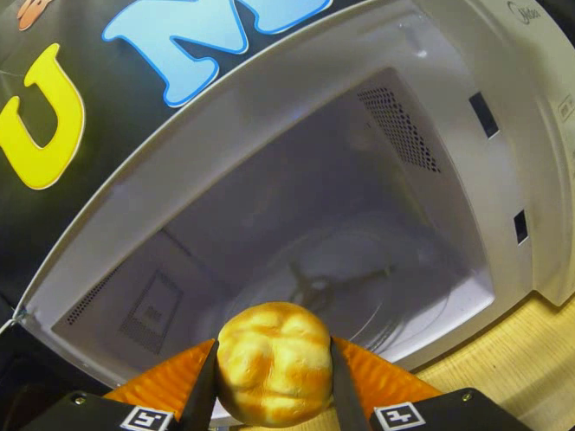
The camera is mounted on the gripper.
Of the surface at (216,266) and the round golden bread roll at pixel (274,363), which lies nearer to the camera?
Looks like the round golden bread roll at pixel (274,363).
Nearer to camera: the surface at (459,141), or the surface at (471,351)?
The surface at (459,141) sits closer.
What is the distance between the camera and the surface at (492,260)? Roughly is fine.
Looks like 13 centimetres.
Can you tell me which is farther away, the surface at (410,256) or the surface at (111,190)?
That would be the surface at (410,256).
